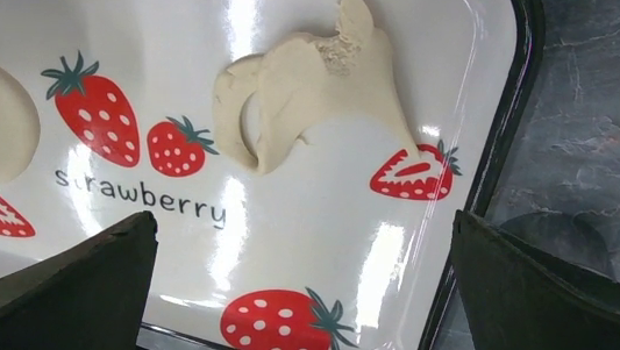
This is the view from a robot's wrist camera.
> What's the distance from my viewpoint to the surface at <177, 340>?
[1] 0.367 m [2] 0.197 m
[1] 0.367 m
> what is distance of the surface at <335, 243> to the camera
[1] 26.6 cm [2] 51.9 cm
[1] 26.6 cm
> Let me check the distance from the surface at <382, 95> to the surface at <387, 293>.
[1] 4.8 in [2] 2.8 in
[1] 4.8 in
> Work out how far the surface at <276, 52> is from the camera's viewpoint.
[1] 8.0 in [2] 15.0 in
[1] 8.0 in
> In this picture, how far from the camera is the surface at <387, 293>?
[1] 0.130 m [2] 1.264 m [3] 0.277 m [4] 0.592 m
[3] 0.277 m
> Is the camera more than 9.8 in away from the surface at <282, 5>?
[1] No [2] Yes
[1] No
